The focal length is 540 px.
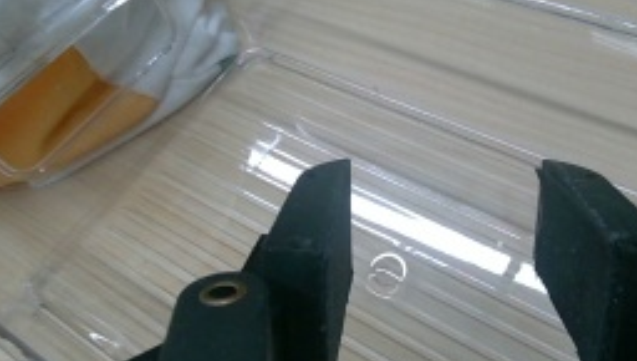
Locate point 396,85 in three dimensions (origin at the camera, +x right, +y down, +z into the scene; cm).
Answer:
(3.8, -4.5, 25.2)

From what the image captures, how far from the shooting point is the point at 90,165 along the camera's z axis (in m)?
0.27

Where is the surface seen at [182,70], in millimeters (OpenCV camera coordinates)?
(-63, -52, 267)

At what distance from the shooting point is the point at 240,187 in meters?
0.24

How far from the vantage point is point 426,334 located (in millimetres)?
186

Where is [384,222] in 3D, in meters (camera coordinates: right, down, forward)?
(0.027, 0.017, 0.214)

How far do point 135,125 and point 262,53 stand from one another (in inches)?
2.78

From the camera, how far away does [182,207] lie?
24.0 cm

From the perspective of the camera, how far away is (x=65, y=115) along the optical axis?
0.792 feet

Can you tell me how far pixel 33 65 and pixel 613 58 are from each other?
0.781ft

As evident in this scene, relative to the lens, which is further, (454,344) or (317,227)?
(454,344)

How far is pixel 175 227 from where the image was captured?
0.23 meters

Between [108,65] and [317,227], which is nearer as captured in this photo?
[317,227]

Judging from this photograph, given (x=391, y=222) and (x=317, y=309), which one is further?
(x=391, y=222)

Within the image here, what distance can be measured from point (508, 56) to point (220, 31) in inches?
5.58

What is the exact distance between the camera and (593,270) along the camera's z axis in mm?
74

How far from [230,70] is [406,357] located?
16.8 cm

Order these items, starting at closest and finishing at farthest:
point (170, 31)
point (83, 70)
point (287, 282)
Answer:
point (287, 282), point (83, 70), point (170, 31)

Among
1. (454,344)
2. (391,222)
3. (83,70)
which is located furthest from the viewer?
(83,70)

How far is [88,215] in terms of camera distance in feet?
0.82

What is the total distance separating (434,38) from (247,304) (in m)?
0.22

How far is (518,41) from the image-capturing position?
251 millimetres

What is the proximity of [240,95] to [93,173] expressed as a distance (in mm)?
74
